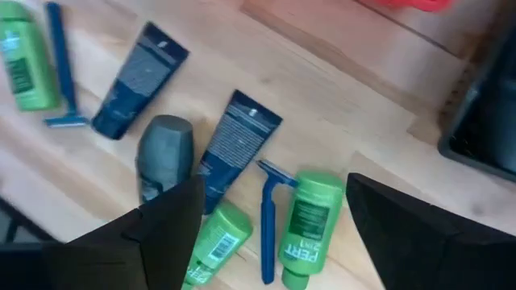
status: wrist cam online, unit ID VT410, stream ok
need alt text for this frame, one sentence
Toiletries, including razors, tubes and green bottles, lie scattered on a light wooden surface below a black gripper.
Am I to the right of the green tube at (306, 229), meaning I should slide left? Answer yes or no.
No
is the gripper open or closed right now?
open
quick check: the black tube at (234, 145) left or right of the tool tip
left
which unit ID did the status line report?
The status line reported unit ID VT410.
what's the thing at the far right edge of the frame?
part of a black tray or bin
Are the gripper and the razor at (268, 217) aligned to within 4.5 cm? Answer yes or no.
No
